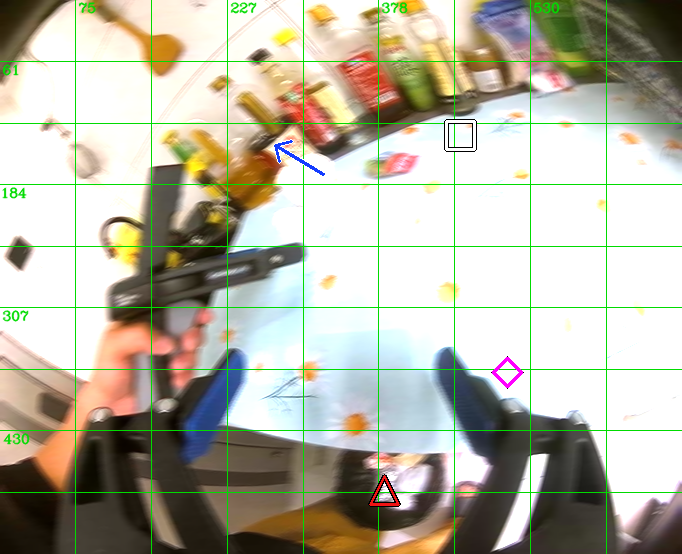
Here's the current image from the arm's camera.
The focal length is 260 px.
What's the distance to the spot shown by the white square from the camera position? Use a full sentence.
Measured from the camera, the spot shown by the white square is 286 millimeters away.
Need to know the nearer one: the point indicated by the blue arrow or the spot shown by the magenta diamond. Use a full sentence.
Of the point indicated by the blue arrow and the spot shown by the magenta diamond, the camera is closer to the spot shown by the magenta diamond.
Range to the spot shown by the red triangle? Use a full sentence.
Seen from the camera, the spot shown by the red triangle lies at a depth of 453 millimeters.
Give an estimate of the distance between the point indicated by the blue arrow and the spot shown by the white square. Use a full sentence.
The Euclidean distance from the point indicated by the blue arrow to the spot shown by the white square measures 302 millimeters.
